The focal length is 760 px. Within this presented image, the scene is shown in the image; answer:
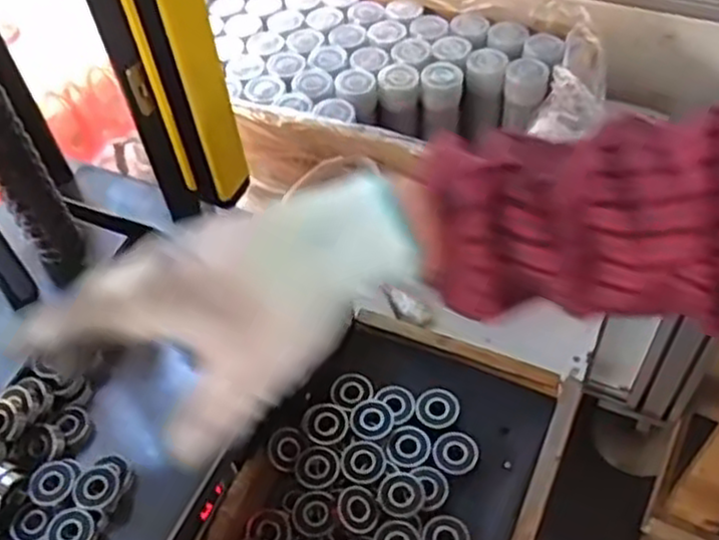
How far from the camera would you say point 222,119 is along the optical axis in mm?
428

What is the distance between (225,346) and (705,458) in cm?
79.1

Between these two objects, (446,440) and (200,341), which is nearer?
(200,341)

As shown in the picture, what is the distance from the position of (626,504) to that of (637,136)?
1033 mm

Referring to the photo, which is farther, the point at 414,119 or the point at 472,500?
the point at 414,119

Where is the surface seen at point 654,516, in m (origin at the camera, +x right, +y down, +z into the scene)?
(0.415, 0.346, 1.056)

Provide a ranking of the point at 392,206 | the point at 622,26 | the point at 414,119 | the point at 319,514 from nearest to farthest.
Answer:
the point at 392,206
the point at 319,514
the point at 414,119
the point at 622,26

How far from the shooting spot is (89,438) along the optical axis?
17.73 inches

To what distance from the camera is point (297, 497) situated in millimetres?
516

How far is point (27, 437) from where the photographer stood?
1.423 ft

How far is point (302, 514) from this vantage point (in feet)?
1.632

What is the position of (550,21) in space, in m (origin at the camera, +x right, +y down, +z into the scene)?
(0.167, -0.218, 0.679)

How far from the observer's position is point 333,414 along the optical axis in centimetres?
54.3

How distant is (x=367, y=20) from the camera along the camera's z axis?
2.342ft

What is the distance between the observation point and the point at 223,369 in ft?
1.085

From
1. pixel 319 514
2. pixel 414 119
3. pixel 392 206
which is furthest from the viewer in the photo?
pixel 414 119

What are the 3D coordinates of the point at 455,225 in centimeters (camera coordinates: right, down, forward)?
(4.1, -1.9, 32.3)

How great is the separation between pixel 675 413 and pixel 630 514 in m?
0.184

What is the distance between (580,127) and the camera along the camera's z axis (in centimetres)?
58.9

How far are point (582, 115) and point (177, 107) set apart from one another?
0.326 metres

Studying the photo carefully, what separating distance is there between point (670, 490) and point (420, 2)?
750 mm

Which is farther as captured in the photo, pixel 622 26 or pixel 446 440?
pixel 622 26

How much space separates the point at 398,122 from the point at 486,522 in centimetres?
34.6
